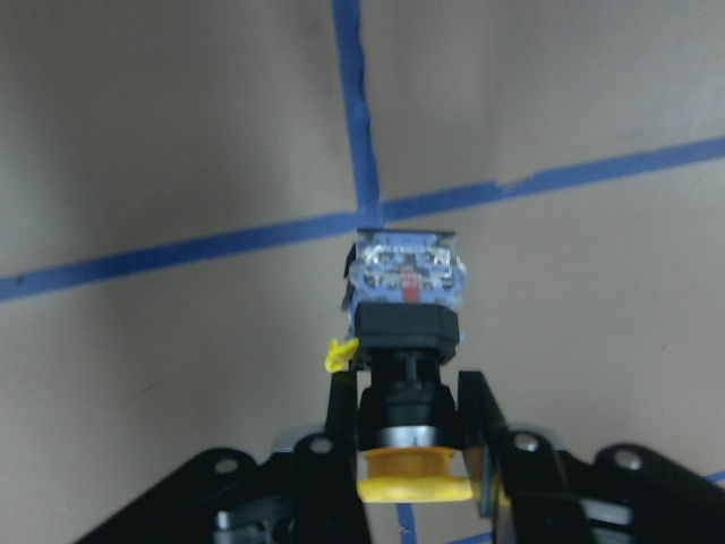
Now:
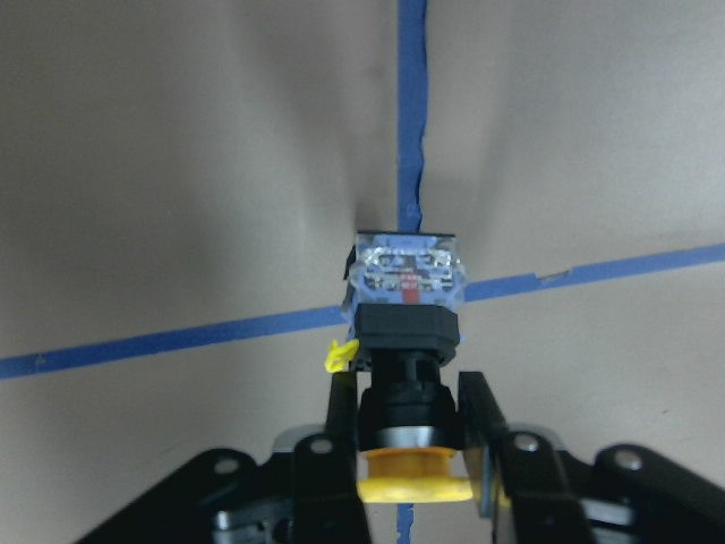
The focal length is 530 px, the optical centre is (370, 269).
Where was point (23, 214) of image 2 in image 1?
out of view
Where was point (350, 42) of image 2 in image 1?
out of view
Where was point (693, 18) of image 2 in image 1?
out of view
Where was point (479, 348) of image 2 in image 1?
hidden
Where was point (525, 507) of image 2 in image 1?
on the gripper
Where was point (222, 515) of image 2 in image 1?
on the gripper
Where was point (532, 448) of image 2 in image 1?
on the gripper
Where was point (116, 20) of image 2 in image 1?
out of view
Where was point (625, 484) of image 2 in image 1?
on the gripper
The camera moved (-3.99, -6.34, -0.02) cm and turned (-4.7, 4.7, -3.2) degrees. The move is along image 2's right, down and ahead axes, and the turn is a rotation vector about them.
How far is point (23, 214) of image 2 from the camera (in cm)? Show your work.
In image 1: out of view, so can't triangulate
Depth ≈ 16.5 cm
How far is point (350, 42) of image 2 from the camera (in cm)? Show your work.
In image 1: out of view, so can't triangulate
Depth ≈ 15.5 cm
